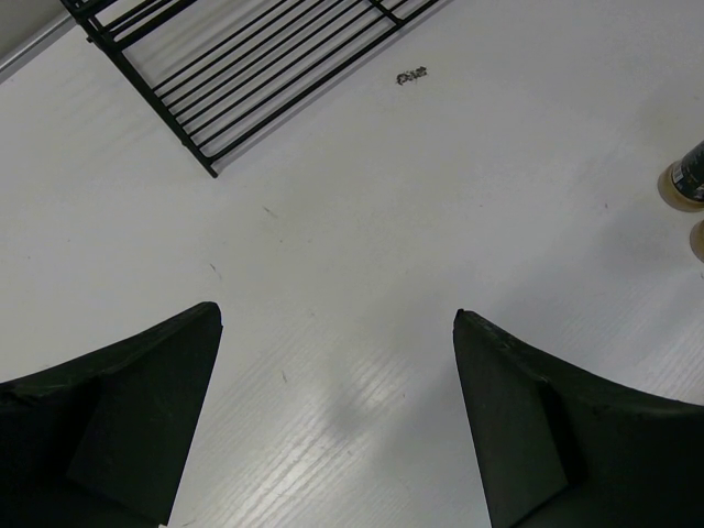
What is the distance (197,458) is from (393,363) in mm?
154

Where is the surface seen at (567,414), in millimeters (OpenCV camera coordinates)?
(35, 24, 70)

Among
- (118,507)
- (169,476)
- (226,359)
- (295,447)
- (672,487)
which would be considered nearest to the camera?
(672,487)

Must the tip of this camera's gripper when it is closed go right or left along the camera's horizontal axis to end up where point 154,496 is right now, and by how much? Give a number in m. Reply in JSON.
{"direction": "left", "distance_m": 0.042}

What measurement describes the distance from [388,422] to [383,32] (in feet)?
1.11

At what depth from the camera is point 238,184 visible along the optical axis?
0.37m

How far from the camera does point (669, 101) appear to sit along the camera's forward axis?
0.34 meters

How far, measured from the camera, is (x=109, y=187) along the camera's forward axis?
14.97 inches

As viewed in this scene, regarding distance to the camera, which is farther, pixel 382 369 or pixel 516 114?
pixel 516 114

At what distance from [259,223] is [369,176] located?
3.85 inches

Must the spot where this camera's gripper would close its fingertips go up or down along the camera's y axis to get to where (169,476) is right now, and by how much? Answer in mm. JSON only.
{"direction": "down", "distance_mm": 38}

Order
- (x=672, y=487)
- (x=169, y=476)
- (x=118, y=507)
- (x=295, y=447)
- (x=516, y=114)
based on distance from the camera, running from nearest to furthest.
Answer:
(x=672, y=487), (x=118, y=507), (x=169, y=476), (x=295, y=447), (x=516, y=114)

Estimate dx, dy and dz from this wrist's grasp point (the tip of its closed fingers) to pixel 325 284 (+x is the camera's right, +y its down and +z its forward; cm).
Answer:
(-1.5, -0.4, 18.2)

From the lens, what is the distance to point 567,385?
0.262 ft

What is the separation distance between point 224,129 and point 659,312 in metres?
0.37

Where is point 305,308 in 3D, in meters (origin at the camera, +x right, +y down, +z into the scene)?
(-0.036, 0.031, 0.328)

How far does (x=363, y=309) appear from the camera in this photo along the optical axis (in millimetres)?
323

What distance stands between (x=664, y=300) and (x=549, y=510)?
0.29 meters

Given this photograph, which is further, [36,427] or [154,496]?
[154,496]

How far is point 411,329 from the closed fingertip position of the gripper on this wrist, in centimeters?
17.4

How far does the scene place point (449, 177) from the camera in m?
0.35

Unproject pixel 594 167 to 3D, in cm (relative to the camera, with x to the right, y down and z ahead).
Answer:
(18.9, -7.8, 33.5)

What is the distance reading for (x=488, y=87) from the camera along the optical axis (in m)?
0.37

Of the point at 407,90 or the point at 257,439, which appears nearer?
the point at 257,439

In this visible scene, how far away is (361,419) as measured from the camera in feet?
0.98

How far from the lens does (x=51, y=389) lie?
2.88 inches

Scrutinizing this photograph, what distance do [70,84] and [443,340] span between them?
0.43m
